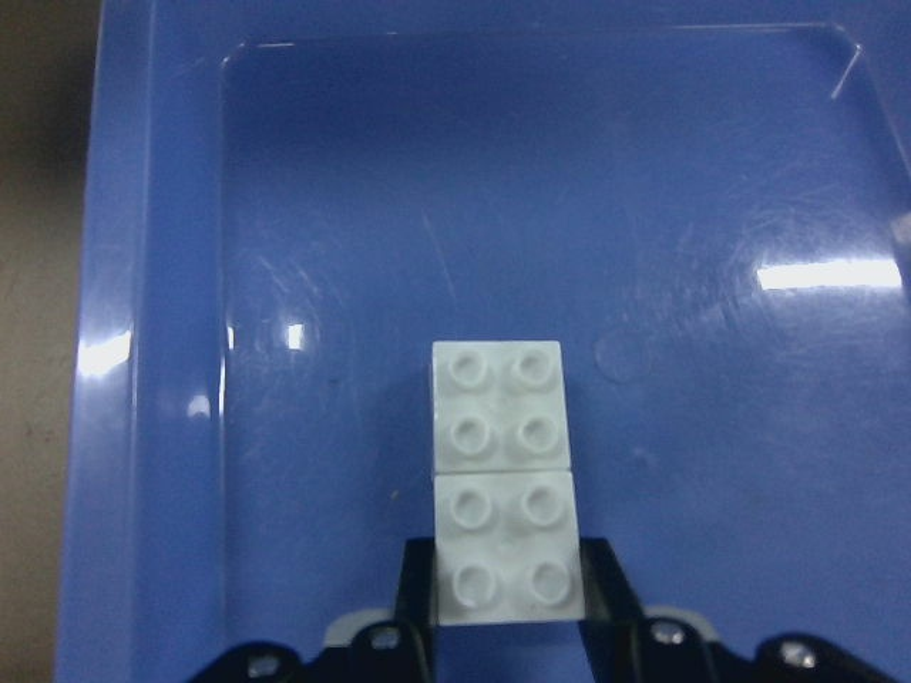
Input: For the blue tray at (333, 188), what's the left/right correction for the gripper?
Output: Around 1.9in left.
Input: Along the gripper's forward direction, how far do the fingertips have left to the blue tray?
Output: Roughly 1.8in.
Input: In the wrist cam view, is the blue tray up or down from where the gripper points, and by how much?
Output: 4.0in up.
